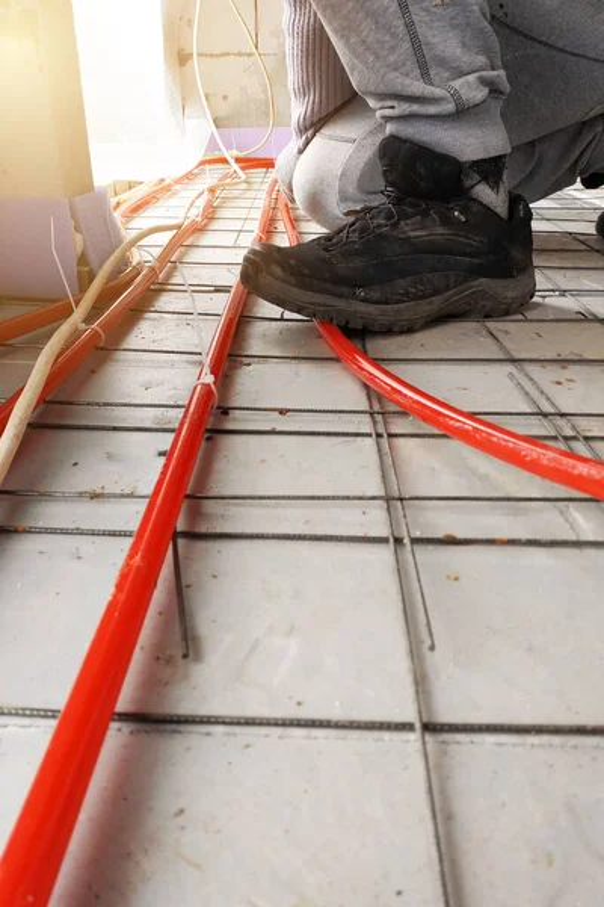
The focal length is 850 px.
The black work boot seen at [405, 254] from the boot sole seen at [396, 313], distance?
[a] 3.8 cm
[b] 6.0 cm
[b]
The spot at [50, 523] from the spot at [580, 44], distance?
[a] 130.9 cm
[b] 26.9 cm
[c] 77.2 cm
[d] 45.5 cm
[c]
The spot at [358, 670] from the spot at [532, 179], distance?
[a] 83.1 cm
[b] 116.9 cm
[a]
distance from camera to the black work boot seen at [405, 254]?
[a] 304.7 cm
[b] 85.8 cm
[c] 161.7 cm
[b]
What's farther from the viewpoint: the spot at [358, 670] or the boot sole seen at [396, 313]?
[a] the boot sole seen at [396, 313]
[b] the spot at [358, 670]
[a]
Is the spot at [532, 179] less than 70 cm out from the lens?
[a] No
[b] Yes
[a]
